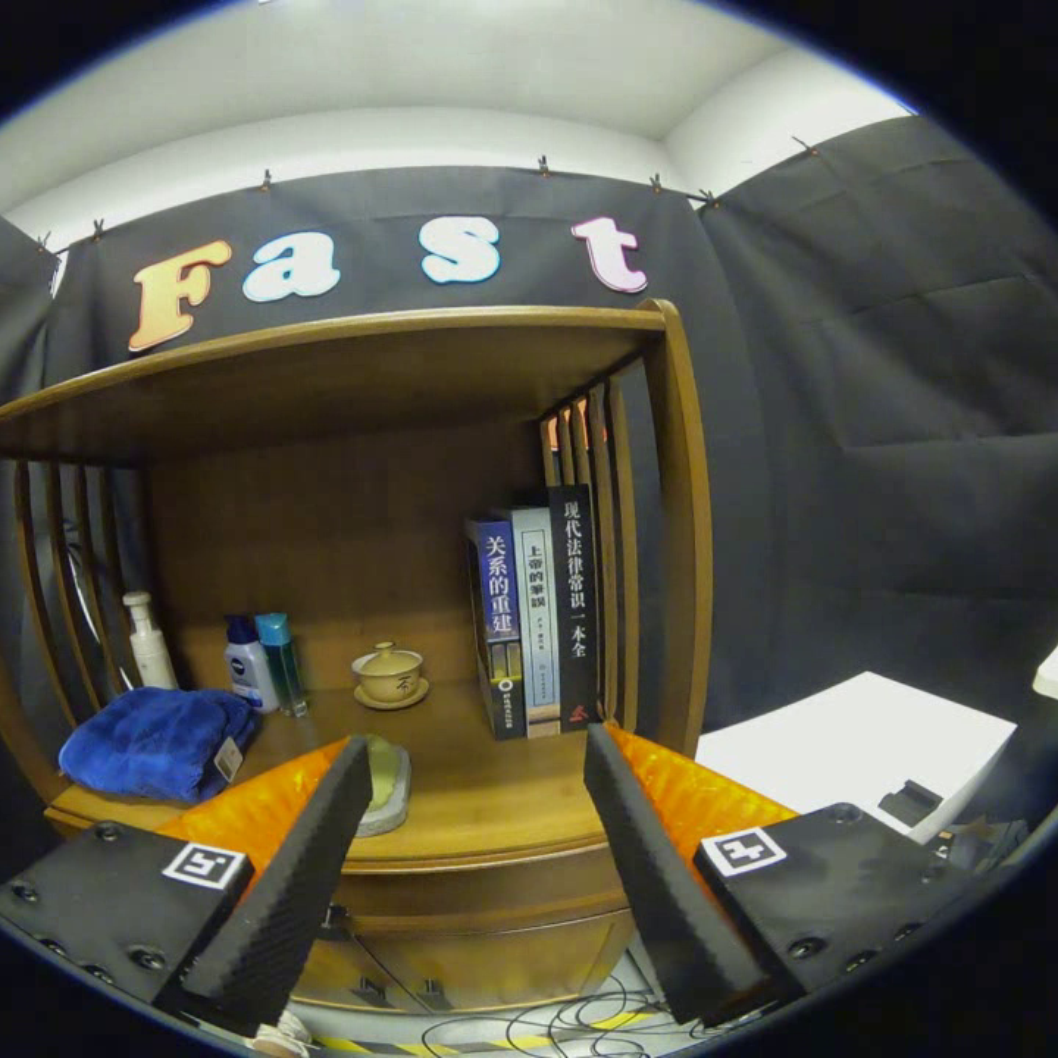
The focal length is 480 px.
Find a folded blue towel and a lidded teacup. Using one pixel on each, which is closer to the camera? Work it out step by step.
Folded blue towel: pixel (160, 744), depth ≈ 35.2 cm
Lidded teacup: pixel (388, 675), depth ≈ 54.9 cm
Depths: 35.2 < 54.9
Closer to the camera: folded blue towel
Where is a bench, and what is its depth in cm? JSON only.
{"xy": [488, 817], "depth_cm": 33.4}
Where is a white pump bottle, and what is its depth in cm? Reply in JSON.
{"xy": [149, 642], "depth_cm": 50.3}
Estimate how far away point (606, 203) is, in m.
0.973
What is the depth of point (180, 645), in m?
0.626
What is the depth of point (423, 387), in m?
0.408
